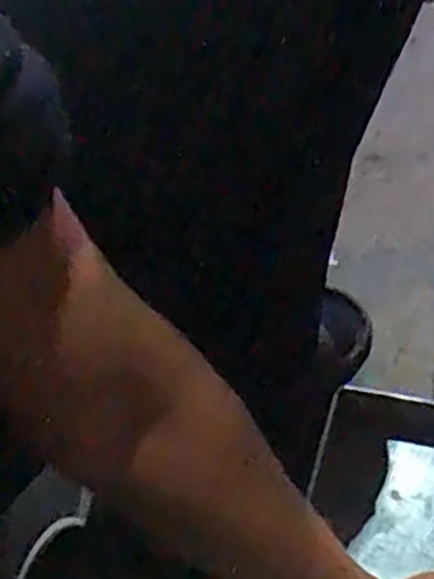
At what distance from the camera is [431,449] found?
691 mm

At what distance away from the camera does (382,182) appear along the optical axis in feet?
2.858

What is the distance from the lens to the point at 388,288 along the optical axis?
78.2 cm

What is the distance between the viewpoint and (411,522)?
0.663 m

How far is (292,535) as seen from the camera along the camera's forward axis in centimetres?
45.5

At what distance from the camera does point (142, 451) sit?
0.402m

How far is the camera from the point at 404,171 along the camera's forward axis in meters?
0.874

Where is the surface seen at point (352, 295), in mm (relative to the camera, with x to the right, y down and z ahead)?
(129, 6, 783)

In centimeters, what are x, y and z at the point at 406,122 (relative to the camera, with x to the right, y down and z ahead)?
(20.9, -18.3, 92.0)

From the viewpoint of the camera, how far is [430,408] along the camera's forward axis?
66.7 centimetres

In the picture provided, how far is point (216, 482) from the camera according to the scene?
16.60 inches
